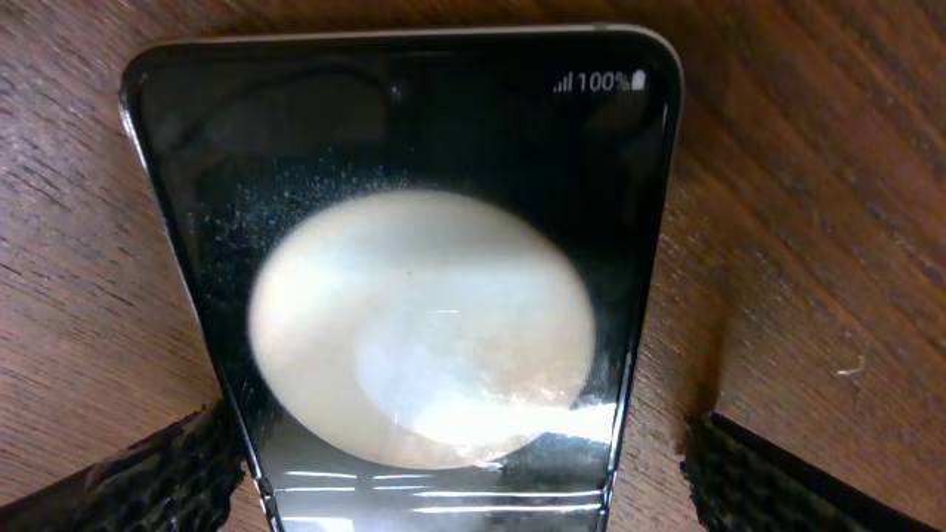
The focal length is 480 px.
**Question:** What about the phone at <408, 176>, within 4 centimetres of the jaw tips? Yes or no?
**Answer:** No

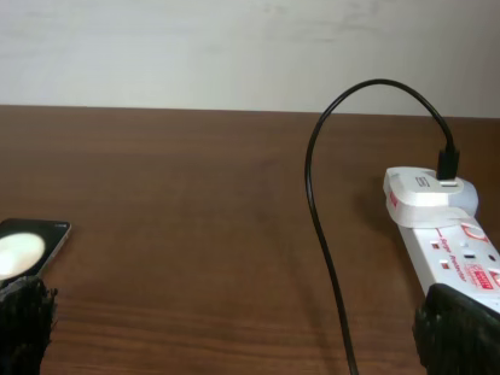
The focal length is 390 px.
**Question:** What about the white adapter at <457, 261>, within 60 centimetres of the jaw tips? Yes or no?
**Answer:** Yes

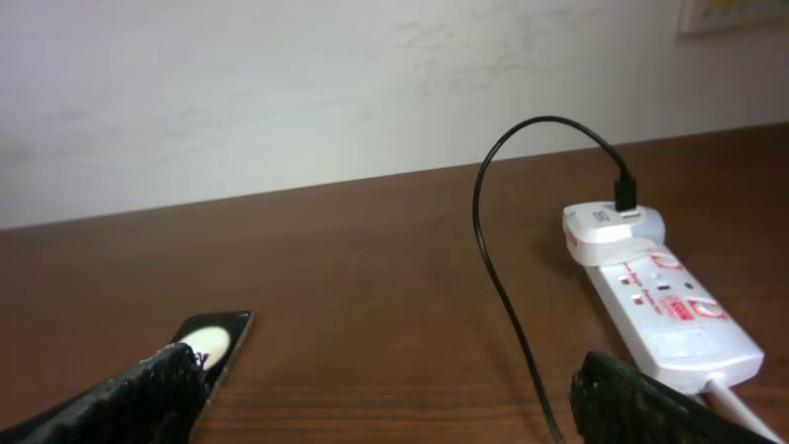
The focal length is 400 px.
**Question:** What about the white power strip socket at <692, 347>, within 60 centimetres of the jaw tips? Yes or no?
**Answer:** Yes

